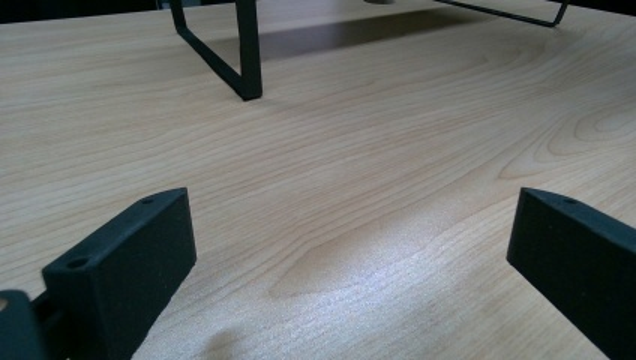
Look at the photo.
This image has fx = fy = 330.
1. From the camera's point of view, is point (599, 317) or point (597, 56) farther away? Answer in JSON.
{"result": "point (597, 56)"}
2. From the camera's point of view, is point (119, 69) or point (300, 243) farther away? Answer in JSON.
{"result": "point (119, 69)"}
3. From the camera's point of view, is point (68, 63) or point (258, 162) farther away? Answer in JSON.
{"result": "point (68, 63)"}
